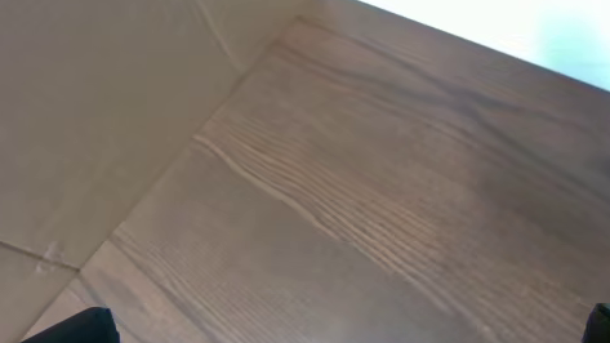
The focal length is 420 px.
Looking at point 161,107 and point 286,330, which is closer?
point 286,330

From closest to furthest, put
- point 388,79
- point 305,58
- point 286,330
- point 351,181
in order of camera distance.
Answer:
point 286,330, point 351,181, point 388,79, point 305,58

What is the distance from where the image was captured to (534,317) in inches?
17.45

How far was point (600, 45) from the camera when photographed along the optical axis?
495 mm

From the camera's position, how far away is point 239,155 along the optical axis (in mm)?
636

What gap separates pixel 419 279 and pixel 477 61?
0.329 meters

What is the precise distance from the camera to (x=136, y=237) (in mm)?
618

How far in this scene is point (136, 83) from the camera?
549 millimetres

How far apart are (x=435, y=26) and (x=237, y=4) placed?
302 mm

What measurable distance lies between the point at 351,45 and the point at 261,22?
149mm

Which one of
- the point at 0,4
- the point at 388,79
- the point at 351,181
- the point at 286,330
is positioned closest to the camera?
the point at 0,4

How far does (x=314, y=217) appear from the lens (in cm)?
56.1

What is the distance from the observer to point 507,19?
554mm

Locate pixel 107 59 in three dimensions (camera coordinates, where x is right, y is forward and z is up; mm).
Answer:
(-234, 505, 132)

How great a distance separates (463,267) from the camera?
1.591 ft

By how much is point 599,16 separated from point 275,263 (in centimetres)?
48.3

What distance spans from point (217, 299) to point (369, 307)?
0.199m

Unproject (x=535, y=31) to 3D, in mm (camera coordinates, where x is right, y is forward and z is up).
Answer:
(300, 539, 182)

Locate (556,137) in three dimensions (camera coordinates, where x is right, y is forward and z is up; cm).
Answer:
(32.2, 52.6, 4.4)

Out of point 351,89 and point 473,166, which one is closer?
point 473,166

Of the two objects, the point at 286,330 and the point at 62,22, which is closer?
the point at 62,22

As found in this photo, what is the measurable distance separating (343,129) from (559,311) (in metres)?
0.350

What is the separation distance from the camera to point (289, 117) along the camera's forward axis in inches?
25.31
